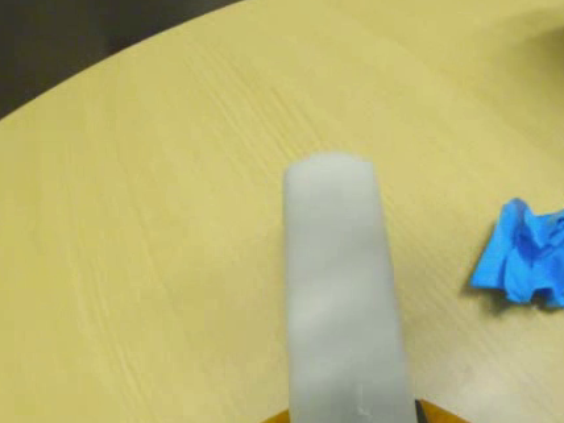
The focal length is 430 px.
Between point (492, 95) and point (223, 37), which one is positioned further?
point (223, 37)

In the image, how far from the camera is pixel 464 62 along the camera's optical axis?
9.54 inches

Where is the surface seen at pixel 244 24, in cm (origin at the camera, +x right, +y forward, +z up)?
(-3.6, 31.5, 17.3)

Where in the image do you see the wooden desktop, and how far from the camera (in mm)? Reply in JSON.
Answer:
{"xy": [103, 266], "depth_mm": 205}

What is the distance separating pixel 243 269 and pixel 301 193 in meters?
0.059

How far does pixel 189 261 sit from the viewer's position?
197 millimetres

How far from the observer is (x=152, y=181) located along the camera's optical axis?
0.232 meters

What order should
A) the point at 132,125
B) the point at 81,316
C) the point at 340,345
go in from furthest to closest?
the point at 132,125
the point at 81,316
the point at 340,345

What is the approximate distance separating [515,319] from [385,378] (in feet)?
0.254

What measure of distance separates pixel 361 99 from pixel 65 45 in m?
0.272

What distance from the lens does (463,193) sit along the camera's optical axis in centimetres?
18.8

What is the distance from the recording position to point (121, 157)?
9.80 inches

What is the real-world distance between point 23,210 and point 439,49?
0.999 ft

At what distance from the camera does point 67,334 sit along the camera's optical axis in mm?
187

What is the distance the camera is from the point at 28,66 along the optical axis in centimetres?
31.1

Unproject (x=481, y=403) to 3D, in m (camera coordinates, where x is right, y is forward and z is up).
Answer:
(0.074, 0.134, -0.085)

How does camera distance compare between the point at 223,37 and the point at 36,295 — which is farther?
the point at 223,37

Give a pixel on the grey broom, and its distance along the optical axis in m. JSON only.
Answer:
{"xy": [336, 295], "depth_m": 0.126}

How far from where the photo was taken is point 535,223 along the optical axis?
0.489 ft
